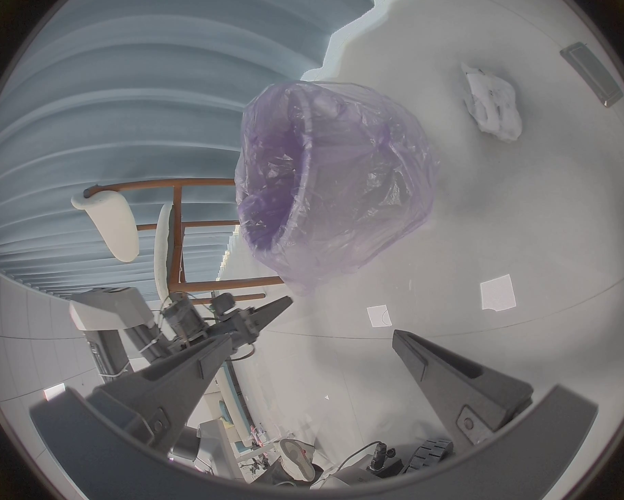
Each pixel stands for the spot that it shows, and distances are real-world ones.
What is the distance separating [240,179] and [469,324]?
1.513 feet

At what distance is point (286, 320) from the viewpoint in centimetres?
72.2

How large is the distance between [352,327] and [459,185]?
375 mm

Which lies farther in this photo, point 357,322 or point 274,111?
point 357,322

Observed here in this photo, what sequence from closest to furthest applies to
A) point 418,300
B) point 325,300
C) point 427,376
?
point 427,376 → point 418,300 → point 325,300

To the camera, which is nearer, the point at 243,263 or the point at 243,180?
the point at 243,180

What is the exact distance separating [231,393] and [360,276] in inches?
161.97

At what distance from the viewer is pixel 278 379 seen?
0.887m

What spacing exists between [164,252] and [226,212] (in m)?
0.611

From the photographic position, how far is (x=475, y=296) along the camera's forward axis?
0.648 feet

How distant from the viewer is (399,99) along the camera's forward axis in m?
0.259

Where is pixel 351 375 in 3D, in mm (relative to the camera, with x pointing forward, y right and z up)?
(414, 108, -345)

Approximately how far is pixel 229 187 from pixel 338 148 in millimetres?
860

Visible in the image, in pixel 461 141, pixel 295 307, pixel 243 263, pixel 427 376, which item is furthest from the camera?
pixel 243 263

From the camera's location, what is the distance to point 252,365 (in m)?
1.403

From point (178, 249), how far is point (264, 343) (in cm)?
75.4

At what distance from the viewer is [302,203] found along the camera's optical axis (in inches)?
5.87

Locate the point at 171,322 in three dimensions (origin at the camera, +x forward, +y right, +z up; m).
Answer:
(0.228, -0.230, -0.118)

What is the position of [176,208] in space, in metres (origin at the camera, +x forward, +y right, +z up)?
(0.543, -0.497, 0.151)

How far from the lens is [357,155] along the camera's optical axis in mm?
158

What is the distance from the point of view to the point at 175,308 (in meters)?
0.237

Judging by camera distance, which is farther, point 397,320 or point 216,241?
point 216,241

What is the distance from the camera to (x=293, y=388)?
2.391 feet
